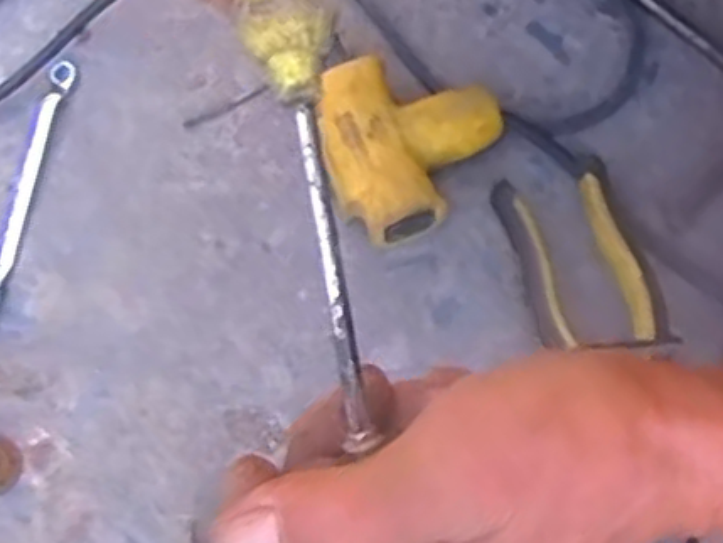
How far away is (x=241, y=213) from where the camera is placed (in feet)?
1.66

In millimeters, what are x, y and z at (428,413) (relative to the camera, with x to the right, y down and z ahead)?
(16, 34, 236)

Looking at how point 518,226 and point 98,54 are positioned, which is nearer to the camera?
point 518,226

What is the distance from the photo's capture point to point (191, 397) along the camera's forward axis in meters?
0.48

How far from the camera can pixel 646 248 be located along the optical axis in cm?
47.3

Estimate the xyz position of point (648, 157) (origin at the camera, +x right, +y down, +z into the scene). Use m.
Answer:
(0.142, -0.056, 0.488)

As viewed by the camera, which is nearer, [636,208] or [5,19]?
[636,208]

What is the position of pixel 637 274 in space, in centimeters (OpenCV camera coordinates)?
(12.5, 0.1, 44.4)

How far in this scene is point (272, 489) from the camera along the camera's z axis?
231 mm

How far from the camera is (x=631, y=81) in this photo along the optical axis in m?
0.51

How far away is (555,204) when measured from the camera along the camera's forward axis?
48.5 centimetres

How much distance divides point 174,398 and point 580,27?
0.28m

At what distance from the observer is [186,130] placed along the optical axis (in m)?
0.52

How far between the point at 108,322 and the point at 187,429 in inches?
2.64

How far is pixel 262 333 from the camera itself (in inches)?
19.10

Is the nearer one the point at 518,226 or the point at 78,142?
the point at 518,226

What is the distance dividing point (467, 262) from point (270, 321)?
0.329ft

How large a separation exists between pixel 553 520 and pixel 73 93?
0.38m

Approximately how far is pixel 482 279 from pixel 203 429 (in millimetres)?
151

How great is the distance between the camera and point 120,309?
1.619 ft

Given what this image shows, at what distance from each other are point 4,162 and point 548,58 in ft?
0.94
